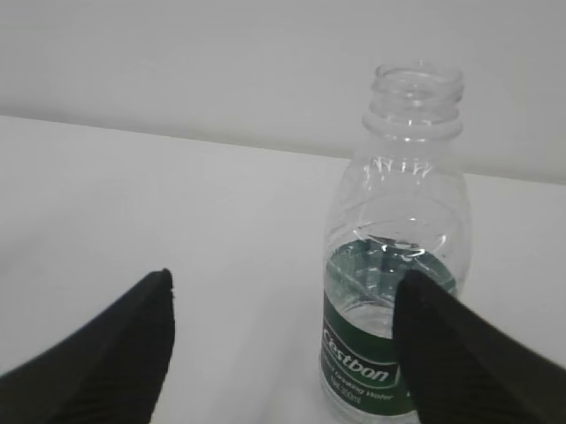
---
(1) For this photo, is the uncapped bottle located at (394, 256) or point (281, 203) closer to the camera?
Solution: uncapped bottle located at (394, 256)
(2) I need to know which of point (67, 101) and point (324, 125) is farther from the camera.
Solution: point (67, 101)
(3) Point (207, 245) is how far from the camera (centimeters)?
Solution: 35.3
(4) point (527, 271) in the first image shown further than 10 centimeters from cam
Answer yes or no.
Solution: yes
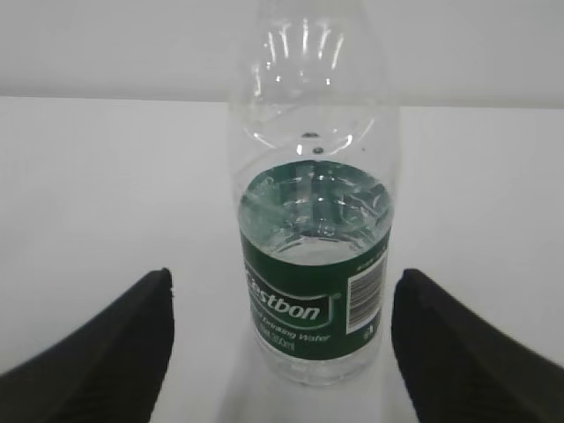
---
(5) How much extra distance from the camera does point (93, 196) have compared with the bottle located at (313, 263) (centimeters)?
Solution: 18.4
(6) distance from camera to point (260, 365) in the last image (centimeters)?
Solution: 20.2
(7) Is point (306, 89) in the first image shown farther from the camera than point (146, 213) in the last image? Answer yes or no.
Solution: yes
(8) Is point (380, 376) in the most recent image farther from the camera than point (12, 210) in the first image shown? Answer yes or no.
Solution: no
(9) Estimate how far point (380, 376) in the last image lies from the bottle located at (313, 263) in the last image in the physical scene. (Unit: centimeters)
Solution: 8.5
